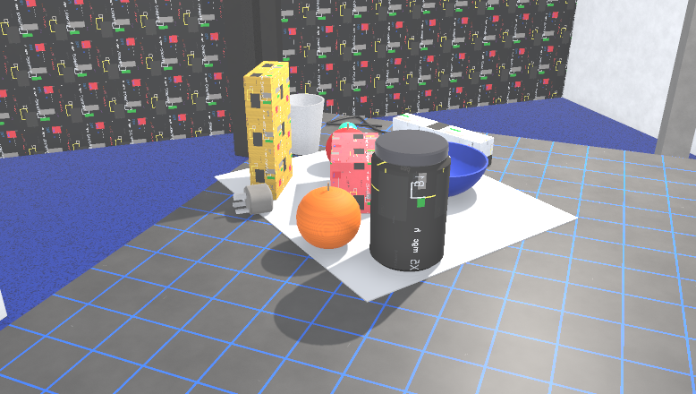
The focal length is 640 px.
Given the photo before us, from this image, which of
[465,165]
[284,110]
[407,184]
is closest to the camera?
[407,184]

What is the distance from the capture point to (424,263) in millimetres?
732

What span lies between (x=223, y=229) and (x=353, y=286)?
218 millimetres

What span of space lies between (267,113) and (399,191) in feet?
0.843

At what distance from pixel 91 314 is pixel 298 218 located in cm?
25.1

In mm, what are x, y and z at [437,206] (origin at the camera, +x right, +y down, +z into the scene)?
(99, 10, 707)

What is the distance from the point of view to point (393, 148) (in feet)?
2.270

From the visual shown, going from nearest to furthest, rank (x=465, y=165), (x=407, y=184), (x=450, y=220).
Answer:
1. (x=407, y=184)
2. (x=450, y=220)
3. (x=465, y=165)

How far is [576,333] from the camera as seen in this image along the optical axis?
63.9 cm

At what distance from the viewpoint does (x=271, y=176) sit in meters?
0.897

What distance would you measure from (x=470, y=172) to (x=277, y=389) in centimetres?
50.9

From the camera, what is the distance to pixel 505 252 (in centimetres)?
78.3

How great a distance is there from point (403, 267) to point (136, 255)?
0.325 m

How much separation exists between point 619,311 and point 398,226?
0.819 feet

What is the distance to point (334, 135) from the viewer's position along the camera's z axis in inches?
36.90

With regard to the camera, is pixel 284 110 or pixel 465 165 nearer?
pixel 284 110

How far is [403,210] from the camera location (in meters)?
0.700

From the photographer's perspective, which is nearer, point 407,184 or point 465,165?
point 407,184

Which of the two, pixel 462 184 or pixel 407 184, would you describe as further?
pixel 462 184

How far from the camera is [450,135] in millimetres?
1027

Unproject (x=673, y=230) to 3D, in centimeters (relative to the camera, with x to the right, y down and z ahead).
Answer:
(42.7, 4.4, 83.7)

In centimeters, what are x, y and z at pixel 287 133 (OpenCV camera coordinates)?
(-9.0, -9.4, 94.2)

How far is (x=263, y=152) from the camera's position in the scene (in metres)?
0.883
